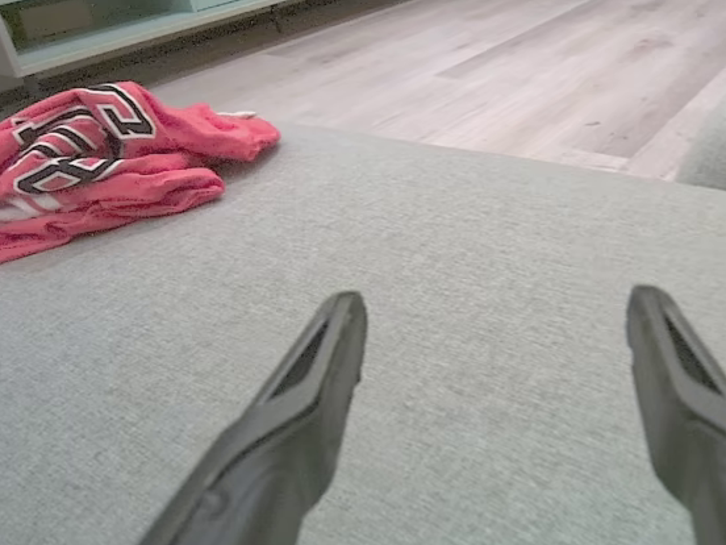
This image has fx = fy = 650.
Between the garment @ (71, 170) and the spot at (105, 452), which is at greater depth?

garment @ (71, 170)

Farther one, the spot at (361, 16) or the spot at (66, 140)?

spot at (361, 16)

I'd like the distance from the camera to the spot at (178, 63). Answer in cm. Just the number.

231.9

